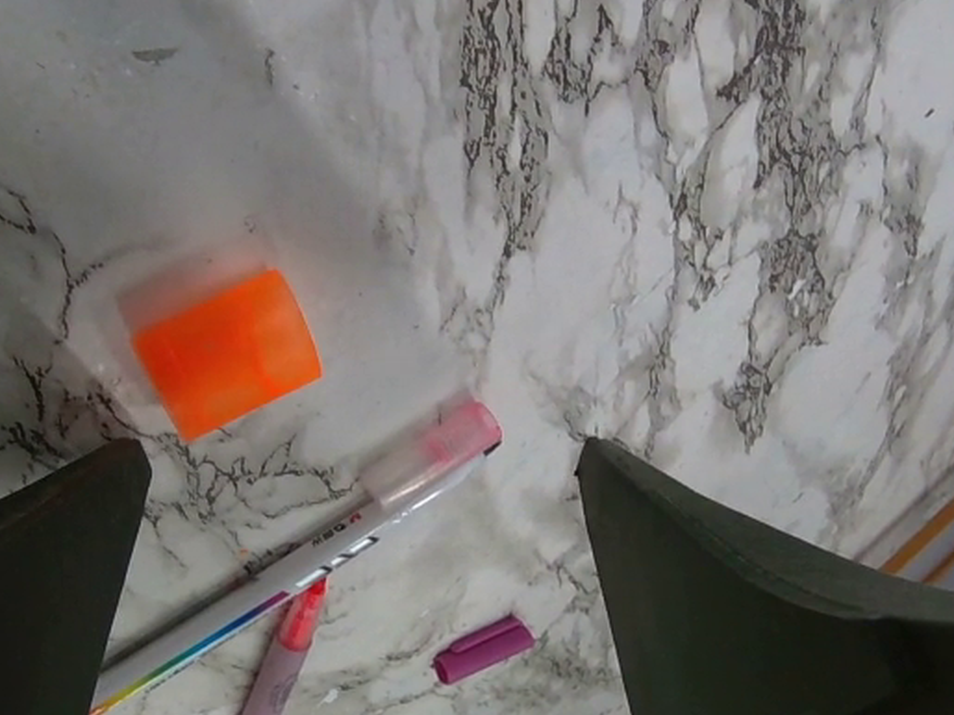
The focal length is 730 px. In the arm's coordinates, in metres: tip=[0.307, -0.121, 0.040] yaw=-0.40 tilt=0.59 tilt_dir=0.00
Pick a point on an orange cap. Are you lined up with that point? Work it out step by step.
Orange cap: at (223, 358)
Spot straight below the gripper: (301, 376)
Error right in the image ≈ -0.021 m
Error up in the image ≈ 0.021 m
Image right, in the arm's axes = (cos(yaw), sin(yaw)) = (cos(-0.40), sin(-0.40)) = (0.921, -0.389)
Image up, in the arm's axes = (-sin(yaw), cos(yaw)) = (0.389, 0.921)
Move = error right * image right + error up * image up = -0.021 * (0.921, -0.389) + 0.021 * (0.389, 0.921) = (-0.011, 0.028) m
Goal = tip + move = (0.307, -0.121) + (-0.011, 0.028) = (0.296, -0.093) m
Distance to move = sqrt((-0.011)^2 + 0.028^2) = 0.030 m
Lined up (within 0.02 m)? 0.030 >= 0.02, so no
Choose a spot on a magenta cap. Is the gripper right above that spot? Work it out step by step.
Magenta cap: at (502, 639)
Spot straight below the gripper: (301, 376)
Error right in the image ≈ 0.068 m
Error up in the image ≈ -0.157 m
Image right, in the arm's axes = (cos(yaw), sin(yaw)) = (cos(-0.40), sin(-0.40)) = (0.921, -0.389)
Image up, in the arm's axes = (-sin(yaw), cos(yaw)) = (0.389, 0.921)
Move = error right * image right + error up * image up = 0.068 * (0.921, -0.389) + (-0.157) * (0.389, 0.921) = (0.002, -0.171) m
Goal = tip + move = (0.307, -0.121) + (0.002, -0.171) = (0.309, -0.292) m
Distance to move = sqrt(0.002^2 + (-0.171)^2) = 0.171 m
Lined up (within 0.02 m)? 0.171 >= 0.02, so no
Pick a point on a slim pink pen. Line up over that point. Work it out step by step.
Slim pink pen: at (263, 706)
Spot straight below the gripper: (301, 376)
Error right in the image ≈ -0.028 m
Error up in the image ≈ -0.112 m
Image right, in the arm's axes = (cos(yaw), sin(yaw)) = (cos(-0.40), sin(-0.40)) = (0.921, -0.389)
Image up, in the arm's axes = (-sin(yaw), cos(yaw)) = (0.389, 0.921)
Move = error right * image right + error up * image up = -0.028 * (0.921, -0.389) + (-0.112) * (0.389, 0.921) = (-0.069, -0.092) m
Goal = tip + move = (0.307, -0.121) + (-0.069, -0.092) = (0.238, -0.213) m
Distance to move = sqrt((-0.069)^2 + (-0.092)^2) = 0.115 m
Lined up already (within 0.02 m)? 0.115 >= 0.02, so no
